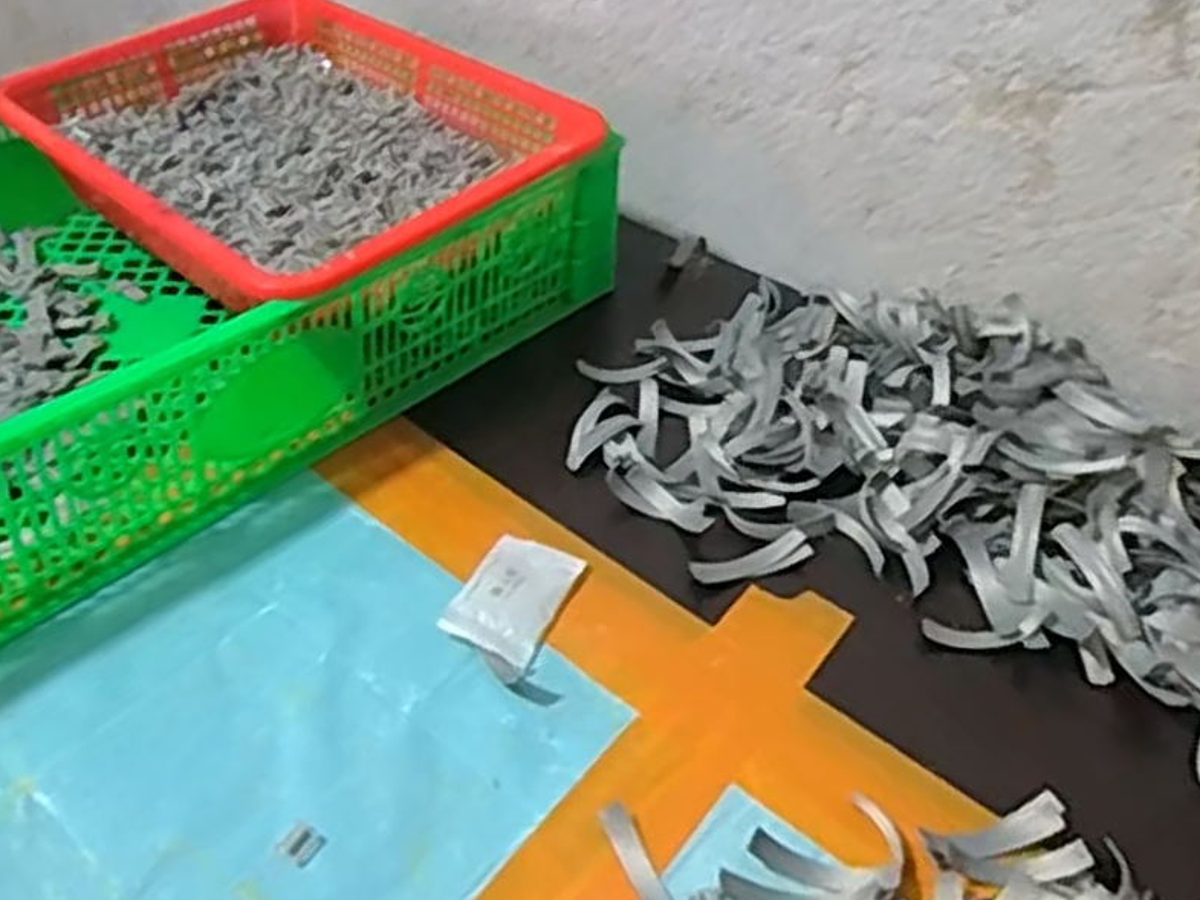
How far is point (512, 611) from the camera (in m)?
0.47
